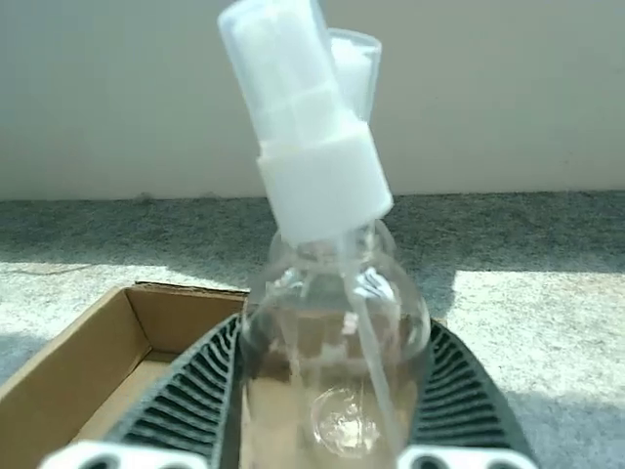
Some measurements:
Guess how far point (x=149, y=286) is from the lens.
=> Around 0.211 meters.
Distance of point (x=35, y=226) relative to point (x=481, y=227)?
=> My estimate is 0.362 meters.
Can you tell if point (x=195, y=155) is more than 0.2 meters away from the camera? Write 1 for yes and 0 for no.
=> 1
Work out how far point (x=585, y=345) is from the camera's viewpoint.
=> About 0.205 meters.
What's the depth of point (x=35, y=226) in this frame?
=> About 0.377 meters from the camera.
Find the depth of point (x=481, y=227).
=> 0.304 meters from the camera.
